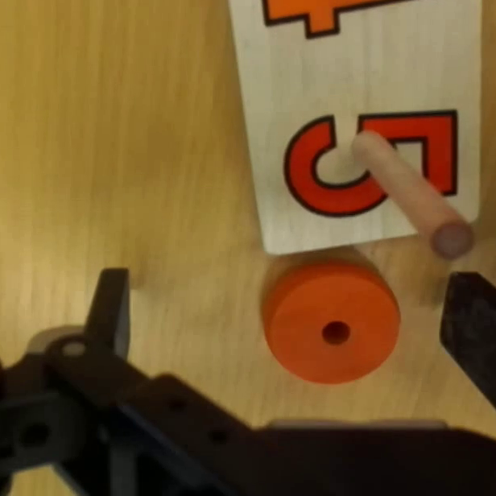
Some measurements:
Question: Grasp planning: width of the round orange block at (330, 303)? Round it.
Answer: Close to 4 centimeters.

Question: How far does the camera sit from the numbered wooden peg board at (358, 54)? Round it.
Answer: It's 13 centimeters away.

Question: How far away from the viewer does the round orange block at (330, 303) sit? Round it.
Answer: About 16 centimeters.

